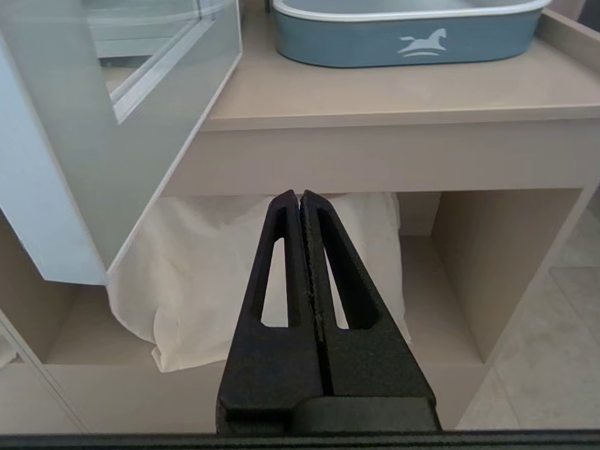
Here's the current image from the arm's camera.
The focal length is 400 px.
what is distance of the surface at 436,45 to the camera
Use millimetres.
About 484 millimetres
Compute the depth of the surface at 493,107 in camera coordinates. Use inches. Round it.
About 16 inches
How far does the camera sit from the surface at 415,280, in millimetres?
About 880 millimetres
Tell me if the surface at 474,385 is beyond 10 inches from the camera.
Yes
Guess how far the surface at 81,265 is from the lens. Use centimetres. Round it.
About 20 centimetres
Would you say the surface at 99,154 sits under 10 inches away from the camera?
Yes
